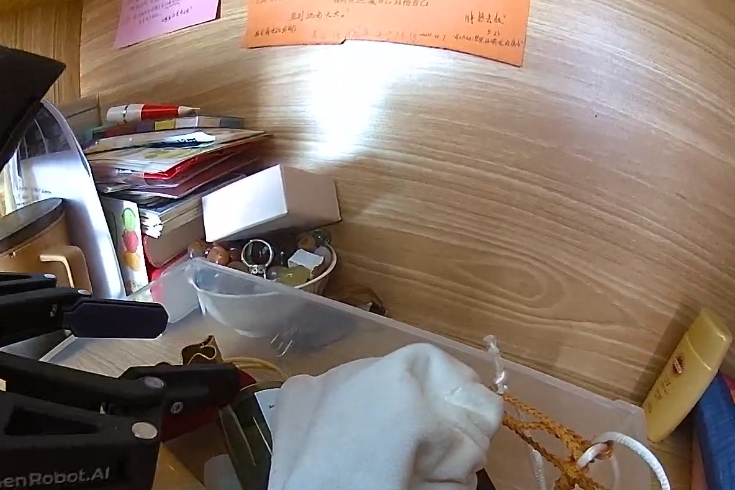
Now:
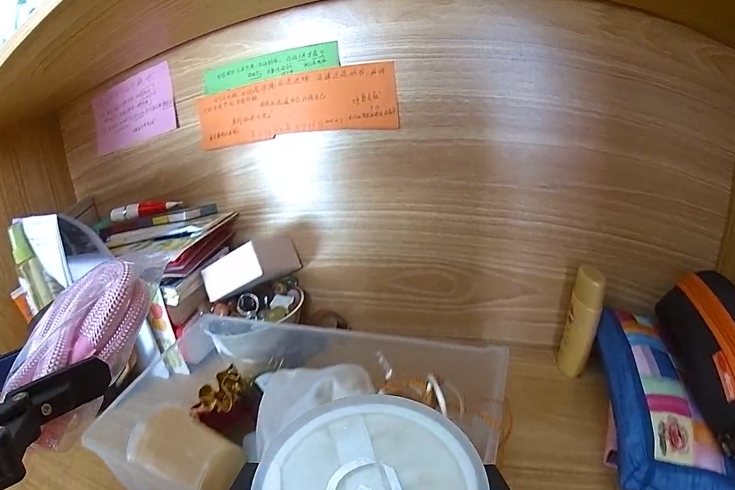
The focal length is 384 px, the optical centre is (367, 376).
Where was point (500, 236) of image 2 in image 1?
[616, 243]
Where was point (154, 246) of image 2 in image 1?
[146, 152]
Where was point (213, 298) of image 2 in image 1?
[211, 237]
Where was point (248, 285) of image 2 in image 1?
[262, 227]
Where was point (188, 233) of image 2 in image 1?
[195, 142]
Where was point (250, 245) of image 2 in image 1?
[277, 175]
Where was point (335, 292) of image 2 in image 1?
[379, 264]
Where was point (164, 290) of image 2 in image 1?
[145, 215]
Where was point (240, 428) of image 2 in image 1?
[210, 441]
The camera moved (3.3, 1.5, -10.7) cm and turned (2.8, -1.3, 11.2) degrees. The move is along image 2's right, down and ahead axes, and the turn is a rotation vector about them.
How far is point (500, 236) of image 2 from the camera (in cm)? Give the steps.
Match in image 1: (616, 243)
Lens distortion: too large to triangulate
Estimated depth ~ 31.6 cm
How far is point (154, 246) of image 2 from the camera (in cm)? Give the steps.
Match in image 1: (146, 152)
Lens distortion: too large to triangulate
Estimated depth ~ 31.2 cm
